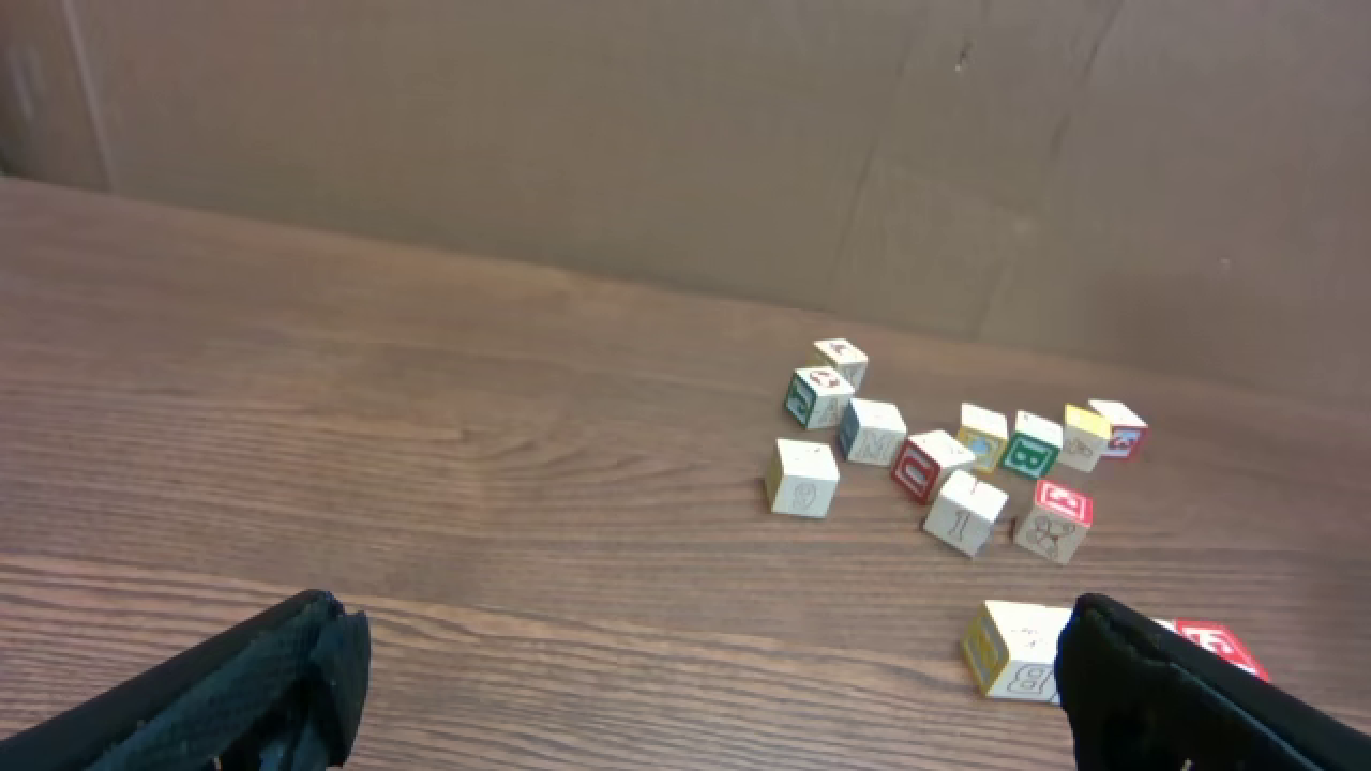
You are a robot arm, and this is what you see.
Prompt: Is the animal cube at 802,474 too wide for a 50mm grip? True or false?
Response: False.

Prompt: Tell me: right or left, which way does the red-faced cube at 935,457 have to move to be centred across the width of the photo?
Response: Left.

Prompt: To move the animal cube at 802,474 onto the spot where the red-faced cube at 935,457 is, which way and how far in camera left/right, up/down and forward/back? Answer in millimetres. A rough figure will do.
Response: 82mm to the right, 5mm up, 36mm forward.

